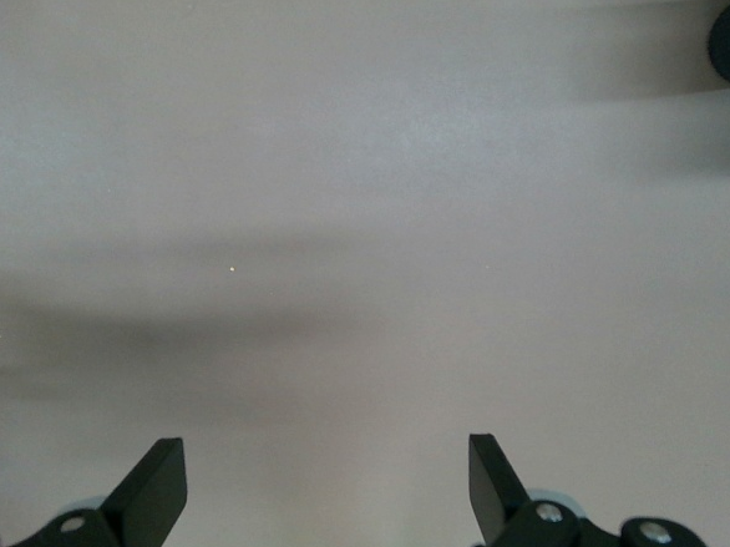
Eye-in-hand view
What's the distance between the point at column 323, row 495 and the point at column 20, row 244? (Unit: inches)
Estimated: 20.0 inches.
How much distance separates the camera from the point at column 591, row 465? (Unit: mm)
Estimated at 646 millimeters.
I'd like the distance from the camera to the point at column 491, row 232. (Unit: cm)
Around 58.6 centimeters.
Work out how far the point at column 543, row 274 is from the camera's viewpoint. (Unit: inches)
It's about 23.5 inches away.
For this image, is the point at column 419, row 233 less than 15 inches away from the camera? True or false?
False.
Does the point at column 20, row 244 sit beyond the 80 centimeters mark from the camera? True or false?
False.
